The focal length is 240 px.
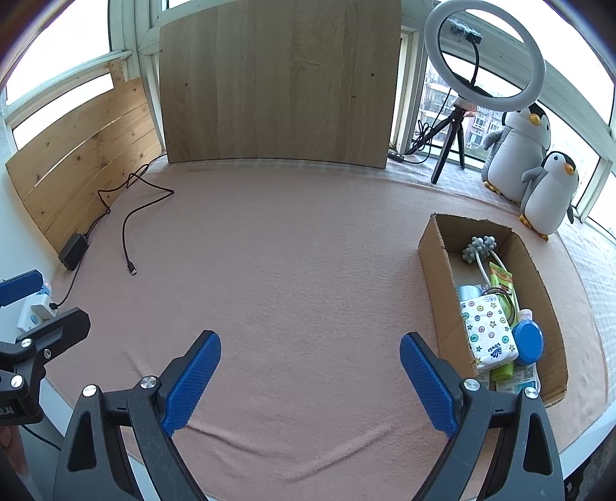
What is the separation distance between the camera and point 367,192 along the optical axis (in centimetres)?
40.5

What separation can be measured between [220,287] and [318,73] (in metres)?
0.431

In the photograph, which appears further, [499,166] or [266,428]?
[499,166]

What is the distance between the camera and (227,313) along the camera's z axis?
255mm

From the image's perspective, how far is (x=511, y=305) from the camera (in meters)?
0.203

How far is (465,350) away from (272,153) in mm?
502

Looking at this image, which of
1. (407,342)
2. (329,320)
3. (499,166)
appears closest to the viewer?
(407,342)

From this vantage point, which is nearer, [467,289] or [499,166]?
[467,289]

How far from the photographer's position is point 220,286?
278 mm

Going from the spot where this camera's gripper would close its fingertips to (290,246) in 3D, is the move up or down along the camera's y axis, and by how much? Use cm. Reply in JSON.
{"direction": "up", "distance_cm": 6.5}

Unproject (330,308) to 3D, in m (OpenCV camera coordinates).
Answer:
(0.024, 0.046, 0.261)

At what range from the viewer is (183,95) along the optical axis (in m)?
0.390

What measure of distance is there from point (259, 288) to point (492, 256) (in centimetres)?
36.0

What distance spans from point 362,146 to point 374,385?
44.0cm

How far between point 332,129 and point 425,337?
1.372ft

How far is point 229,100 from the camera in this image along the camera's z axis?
15.82 inches

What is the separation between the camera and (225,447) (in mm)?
165

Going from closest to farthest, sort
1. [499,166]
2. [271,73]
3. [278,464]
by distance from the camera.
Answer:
1. [278,464]
2. [271,73]
3. [499,166]

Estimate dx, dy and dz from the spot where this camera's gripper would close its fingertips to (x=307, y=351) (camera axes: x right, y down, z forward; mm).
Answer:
(-3, 49, 101)

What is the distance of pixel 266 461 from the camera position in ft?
0.522

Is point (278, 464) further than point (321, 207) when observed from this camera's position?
No

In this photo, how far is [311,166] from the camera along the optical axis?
1.514ft

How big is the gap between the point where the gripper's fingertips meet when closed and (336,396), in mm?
115

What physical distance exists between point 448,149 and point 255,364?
0.533m

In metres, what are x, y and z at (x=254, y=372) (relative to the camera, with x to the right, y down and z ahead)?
(-0.055, 0.104, 0.216)

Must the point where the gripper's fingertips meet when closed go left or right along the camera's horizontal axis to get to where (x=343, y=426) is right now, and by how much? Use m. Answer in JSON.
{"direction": "right", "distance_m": 0.031}

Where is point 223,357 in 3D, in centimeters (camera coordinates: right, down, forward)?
(-8.9, 9.3, 22.4)
